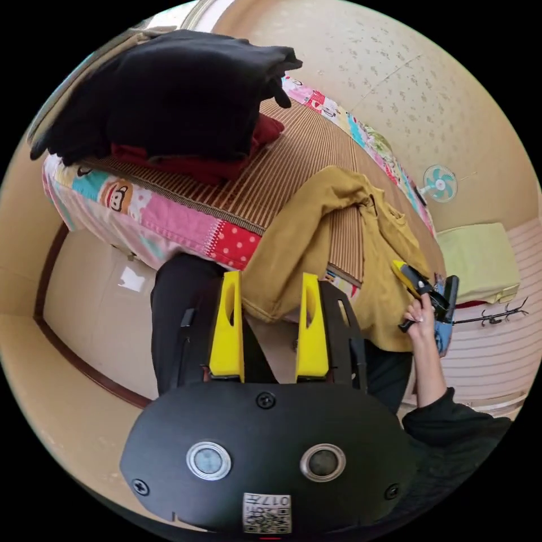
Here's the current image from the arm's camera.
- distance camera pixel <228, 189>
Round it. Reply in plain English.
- Roughly 32 centimeters.
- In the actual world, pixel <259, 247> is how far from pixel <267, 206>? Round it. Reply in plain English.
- It comes to 11 centimeters.
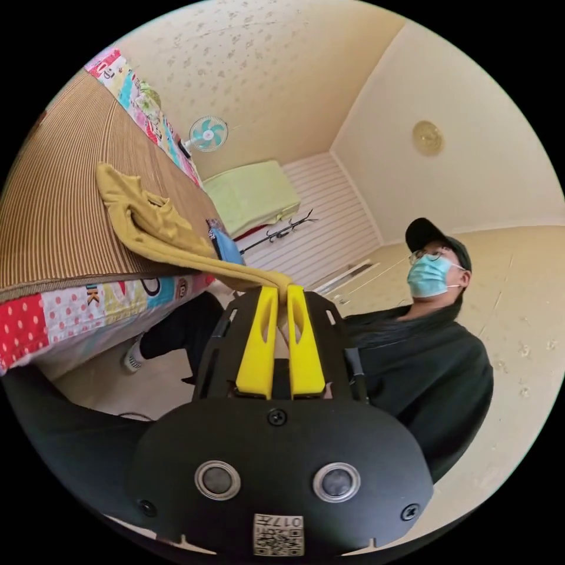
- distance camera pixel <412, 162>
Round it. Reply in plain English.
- Roughly 160 centimeters.
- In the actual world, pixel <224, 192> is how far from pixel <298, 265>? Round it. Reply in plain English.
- It comes to 197 centimeters.
